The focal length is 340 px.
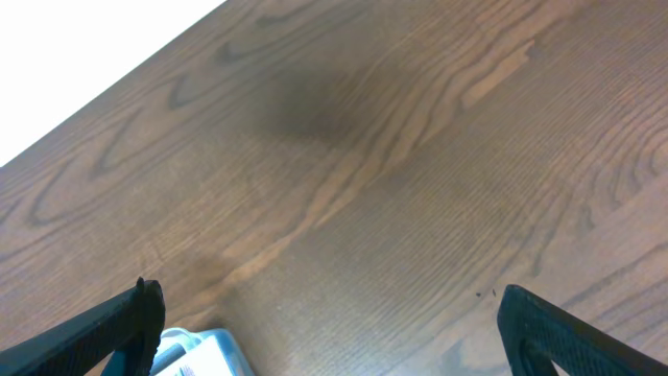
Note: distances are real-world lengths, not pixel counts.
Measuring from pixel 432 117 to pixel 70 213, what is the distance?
0.476 m

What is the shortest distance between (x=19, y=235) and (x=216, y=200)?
277mm

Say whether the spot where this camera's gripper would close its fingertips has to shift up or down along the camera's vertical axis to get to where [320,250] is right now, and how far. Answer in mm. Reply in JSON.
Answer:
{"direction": "down", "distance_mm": 36}

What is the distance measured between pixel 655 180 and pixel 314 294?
1.222ft

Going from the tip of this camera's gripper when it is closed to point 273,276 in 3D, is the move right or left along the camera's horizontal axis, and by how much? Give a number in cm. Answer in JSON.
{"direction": "left", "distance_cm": 6.3}

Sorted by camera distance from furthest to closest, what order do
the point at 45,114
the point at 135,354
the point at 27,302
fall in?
the point at 45,114 > the point at 27,302 > the point at 135,354

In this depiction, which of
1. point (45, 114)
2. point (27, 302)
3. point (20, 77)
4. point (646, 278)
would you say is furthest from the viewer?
point (45, 114)

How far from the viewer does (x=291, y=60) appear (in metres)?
0.446

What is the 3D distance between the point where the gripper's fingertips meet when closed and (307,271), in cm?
28.6

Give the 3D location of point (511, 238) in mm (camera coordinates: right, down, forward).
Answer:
(188, 54, 350)

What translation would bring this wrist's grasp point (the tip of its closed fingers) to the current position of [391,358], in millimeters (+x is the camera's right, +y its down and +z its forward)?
(62, 139, 245)

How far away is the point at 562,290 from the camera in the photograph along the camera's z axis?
1.090 feet

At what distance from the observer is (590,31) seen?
394mm

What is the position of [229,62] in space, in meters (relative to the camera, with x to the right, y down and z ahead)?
(-0.139, -0.170, 0.461)

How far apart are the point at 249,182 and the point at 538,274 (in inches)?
12.95

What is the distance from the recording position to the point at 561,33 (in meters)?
0.399

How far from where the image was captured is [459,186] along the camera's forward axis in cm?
37.2

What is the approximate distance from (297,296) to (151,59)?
1.279ft

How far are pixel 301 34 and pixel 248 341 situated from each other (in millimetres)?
384

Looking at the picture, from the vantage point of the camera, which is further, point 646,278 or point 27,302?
point 27,302

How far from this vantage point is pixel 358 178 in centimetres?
39.1

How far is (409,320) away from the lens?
0.346m

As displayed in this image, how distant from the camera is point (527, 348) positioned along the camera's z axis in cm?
8.3

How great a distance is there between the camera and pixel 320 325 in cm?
35.8

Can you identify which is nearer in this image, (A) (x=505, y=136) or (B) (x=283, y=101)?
(A) (x=505, y=136)

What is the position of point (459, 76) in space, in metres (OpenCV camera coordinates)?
(0.154, -0.131, 0.404)
